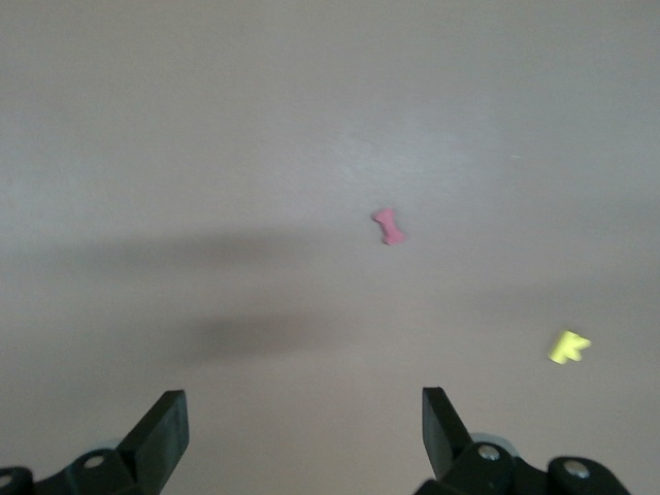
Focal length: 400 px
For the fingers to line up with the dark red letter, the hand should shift six centimetres to the right.
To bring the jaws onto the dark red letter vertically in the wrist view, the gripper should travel six centimetres up.
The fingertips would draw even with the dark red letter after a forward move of twenty centimetres.
